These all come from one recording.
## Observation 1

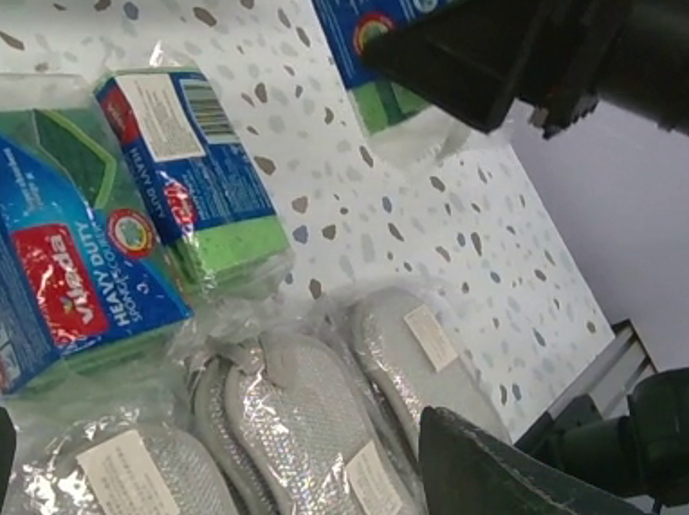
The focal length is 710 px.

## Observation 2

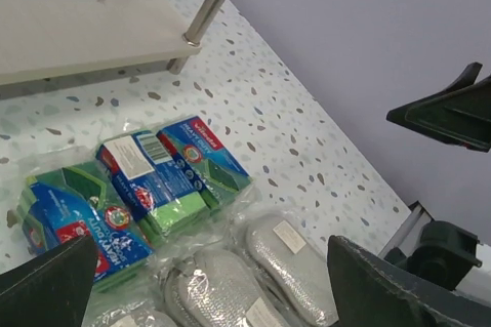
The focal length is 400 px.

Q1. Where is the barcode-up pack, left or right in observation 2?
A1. left

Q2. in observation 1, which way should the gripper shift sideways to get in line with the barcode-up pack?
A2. left

